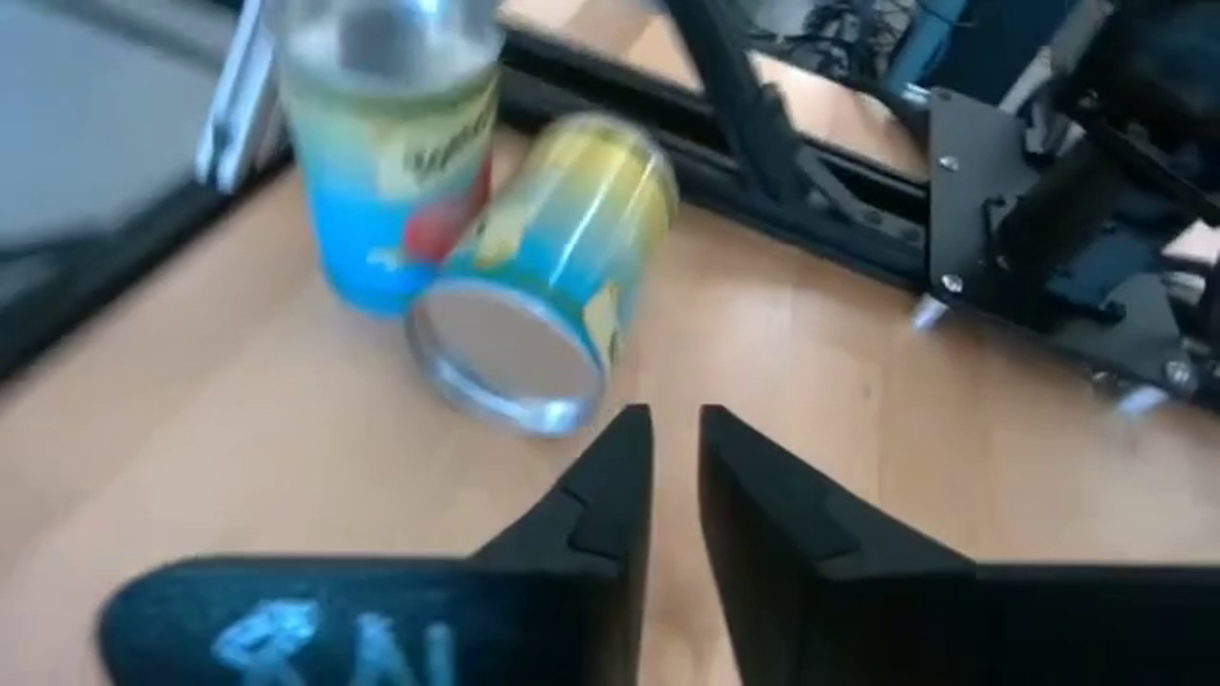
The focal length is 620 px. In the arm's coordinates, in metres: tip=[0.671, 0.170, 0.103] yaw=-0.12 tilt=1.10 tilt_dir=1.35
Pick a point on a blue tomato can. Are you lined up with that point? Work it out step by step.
Blue tomato can: pixel (519, 321)
Where the gripper would land if lowered straight down: (573, 623)
Gap right in the image: about -0.029 m
Gap up in the image: about 0.062 m
Image right, in the arm's axes = (cos(yaw), sin(yaw)) = (cos(-0.12), sin(-0.12)) = (0.993, -0.120)
Image up, in the arm's axes = (-sin(yaw), cos(yaw)) = (0.120, 0.993)
Move = gap right * image right + gap up * image up = -0.029 * (0.993, -0.120) + 0.062 * (0.120, 0.993) = (-0.021, 0.065) m
Goal = tip + move = (0.671, 0.170) + (-0.021, 0.065) = (0.650, 0.235) m
Length of the move = sqrt((-0.021)^2 + 0.065^2) = 0.068 m
Lined up (within 0.02 m)? 0.068 >= 0.02, so no
